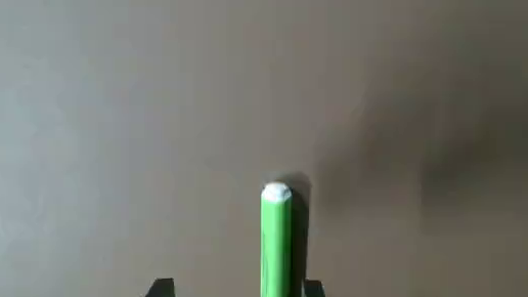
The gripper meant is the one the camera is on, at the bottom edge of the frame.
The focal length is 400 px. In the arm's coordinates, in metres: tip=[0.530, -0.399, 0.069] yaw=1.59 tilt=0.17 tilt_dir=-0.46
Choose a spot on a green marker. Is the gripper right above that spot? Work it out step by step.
Green marker: pixel (276, 278)
Spot straight below the gripper: (254, 227)
Offset right in the picture ≈ 0.013 m
Offset up in the picture ≈ -0.025 m
Picture right, in the arm's axes = (cos(yaw), sin(yaw)) = (cos(1.59), sin(1.59)) = (-0.019, 1.000)
Picture up, in the arm's axes = (-sin(yaw), cos(yaw)) = (-1.000, -0.019)
Move = offset right × picture right + offset up × picture up = 0.013 × (-0.019, 1.000) + (-0.025) × (-1.000, -0.019) = (0.025, 0.013) m
Target = tip + move = (0.530, -0.399) + (0.025, 0.013) = (0.555, -0.386) m
Distance to move = √(0.025² + 0.013²) = 0.028 m
Lined up (within 0.02 m)? 0.028 ≥ 0.02, so no
